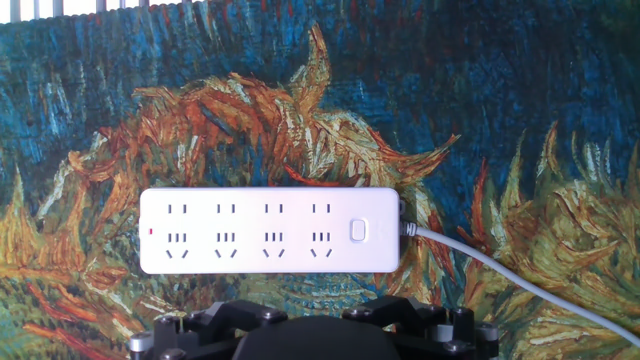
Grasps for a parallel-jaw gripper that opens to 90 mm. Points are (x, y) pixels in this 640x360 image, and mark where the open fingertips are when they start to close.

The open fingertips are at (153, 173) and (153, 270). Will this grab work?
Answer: No

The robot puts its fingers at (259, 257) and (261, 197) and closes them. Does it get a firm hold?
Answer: No

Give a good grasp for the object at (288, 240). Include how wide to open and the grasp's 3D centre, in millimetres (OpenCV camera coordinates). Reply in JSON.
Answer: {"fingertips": [[272, 178], [272, 275]], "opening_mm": 90, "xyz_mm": [-47, 47, 419]}

